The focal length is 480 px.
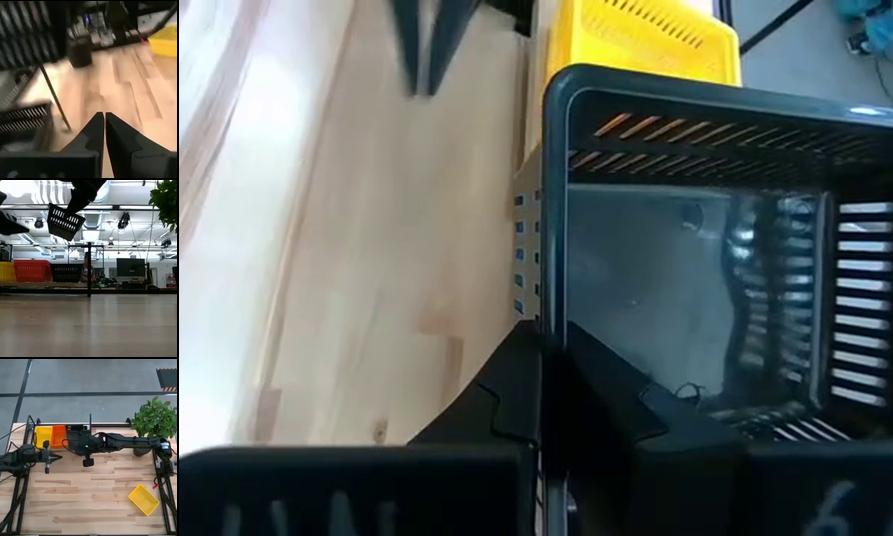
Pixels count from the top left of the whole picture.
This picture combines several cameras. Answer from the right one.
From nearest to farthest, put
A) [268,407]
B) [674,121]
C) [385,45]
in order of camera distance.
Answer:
[674,121] < [268,407] < [385,45]

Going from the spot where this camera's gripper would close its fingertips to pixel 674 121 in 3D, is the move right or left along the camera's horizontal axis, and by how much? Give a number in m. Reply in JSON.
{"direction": "right", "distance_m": 0.029}

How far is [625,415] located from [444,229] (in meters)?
0.301

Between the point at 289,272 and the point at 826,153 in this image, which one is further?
the point at 289,272

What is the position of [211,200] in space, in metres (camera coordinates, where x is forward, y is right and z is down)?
(0.282, -0.197, -0.041)

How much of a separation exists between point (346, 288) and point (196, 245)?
0.089m

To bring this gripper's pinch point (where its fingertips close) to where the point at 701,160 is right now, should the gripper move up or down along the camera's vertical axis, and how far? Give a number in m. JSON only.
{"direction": "up", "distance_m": 0.053}

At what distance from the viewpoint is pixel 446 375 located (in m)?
0.325

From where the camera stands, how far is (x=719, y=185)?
19.2 centimetres

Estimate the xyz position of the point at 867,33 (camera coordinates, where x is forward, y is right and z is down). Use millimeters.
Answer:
(2557, 1678, -1190)

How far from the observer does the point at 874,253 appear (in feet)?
0.657

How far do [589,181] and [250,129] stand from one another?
9.84 inches

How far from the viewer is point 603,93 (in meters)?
0.100

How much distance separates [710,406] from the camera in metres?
0.193

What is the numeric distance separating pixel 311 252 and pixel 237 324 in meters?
0.061

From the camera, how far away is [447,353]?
329mm

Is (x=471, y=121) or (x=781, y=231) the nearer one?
(x=781, y=231)

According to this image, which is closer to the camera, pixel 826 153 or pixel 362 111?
pixel 826 153

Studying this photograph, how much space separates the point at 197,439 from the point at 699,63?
0.426 m

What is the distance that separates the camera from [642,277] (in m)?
0.181

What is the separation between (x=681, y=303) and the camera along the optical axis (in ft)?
0.616

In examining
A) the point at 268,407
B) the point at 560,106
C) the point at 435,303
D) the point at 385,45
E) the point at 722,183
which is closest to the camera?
the point at 560,106

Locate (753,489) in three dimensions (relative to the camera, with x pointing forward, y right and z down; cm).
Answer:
(3.8, 1.7, 1.7)

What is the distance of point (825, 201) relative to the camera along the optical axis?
0.692ft

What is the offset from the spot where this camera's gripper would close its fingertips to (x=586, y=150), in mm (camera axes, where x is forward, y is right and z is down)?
(29, 11, -52)

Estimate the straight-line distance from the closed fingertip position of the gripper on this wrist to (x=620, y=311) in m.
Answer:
0.073

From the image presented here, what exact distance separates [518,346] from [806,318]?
0.547 ft
